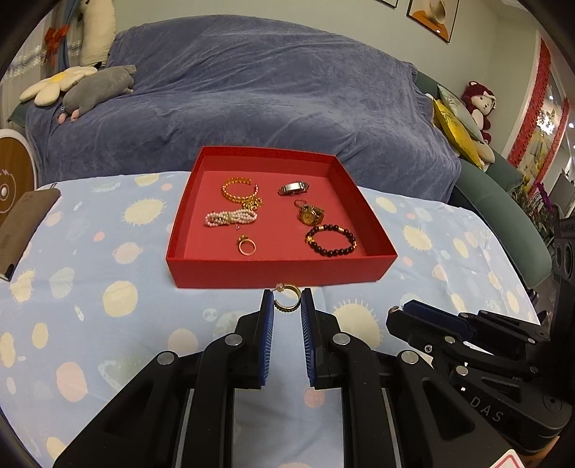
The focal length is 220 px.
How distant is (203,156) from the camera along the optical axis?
1.111ft

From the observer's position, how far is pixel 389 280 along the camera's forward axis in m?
0.270

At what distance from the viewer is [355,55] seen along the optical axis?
0.953 m

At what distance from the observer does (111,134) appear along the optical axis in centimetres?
55.3

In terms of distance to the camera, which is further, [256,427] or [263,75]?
[263,75]

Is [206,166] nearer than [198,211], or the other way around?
[198,211]

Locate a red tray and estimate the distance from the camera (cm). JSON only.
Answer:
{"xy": [280, 275], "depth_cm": 21.5}

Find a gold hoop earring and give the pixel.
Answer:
(288, 297)

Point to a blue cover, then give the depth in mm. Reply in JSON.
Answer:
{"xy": [252, 101], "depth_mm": 724}

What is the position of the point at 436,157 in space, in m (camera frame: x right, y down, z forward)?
(0.743, -0.426, 0.881)

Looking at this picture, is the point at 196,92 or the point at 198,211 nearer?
the point at 198,211

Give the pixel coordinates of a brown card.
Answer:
(25, 223)

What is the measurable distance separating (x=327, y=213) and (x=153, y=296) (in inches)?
10.35

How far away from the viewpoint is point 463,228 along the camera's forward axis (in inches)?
16.77

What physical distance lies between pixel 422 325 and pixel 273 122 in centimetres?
75.4

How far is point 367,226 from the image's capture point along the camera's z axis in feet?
0.945

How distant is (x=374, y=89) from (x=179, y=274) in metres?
1.358

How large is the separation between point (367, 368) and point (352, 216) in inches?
11.25

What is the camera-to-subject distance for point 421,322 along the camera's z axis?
0.112m

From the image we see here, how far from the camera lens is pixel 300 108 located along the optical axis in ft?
2.499

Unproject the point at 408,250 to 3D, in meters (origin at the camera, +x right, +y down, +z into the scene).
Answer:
(0.193, 0.013, 0.324)

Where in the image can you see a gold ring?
(247, 246)
